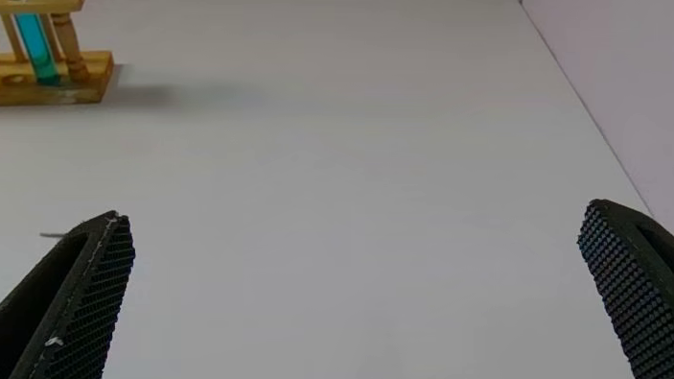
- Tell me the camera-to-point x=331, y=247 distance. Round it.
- Point x=331, y=247 appears at a camera distance of 39 cm.
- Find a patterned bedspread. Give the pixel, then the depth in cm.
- I don't see a patterned bedspread.
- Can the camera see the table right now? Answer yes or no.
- Yes
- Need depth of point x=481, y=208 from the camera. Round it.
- The camera is separated from point x=481, y=208 by 44 cm.
